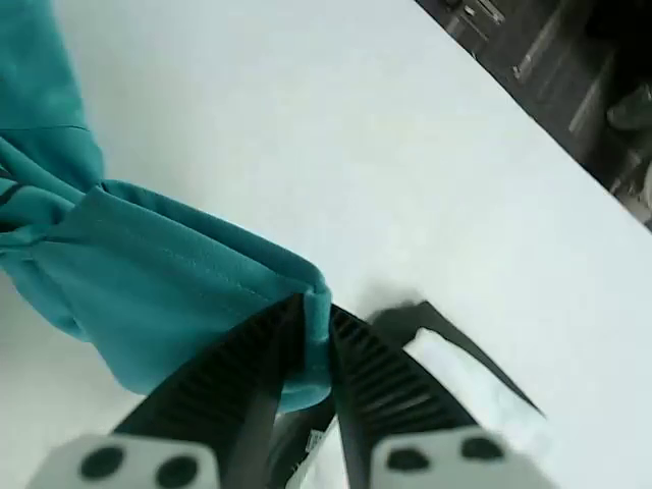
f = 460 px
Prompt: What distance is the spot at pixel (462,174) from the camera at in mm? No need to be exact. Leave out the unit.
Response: 346

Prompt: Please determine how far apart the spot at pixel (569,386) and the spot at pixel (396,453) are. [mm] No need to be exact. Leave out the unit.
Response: 348

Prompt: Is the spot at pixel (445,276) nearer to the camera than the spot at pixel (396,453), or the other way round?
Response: spot at pixel (396,453)

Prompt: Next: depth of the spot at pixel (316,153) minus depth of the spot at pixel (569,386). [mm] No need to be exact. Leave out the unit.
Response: -58

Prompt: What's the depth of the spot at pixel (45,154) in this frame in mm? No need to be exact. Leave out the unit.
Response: 246

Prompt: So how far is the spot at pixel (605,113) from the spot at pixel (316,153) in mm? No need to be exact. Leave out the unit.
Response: 1372

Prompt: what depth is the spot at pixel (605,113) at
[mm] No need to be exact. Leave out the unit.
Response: 1364

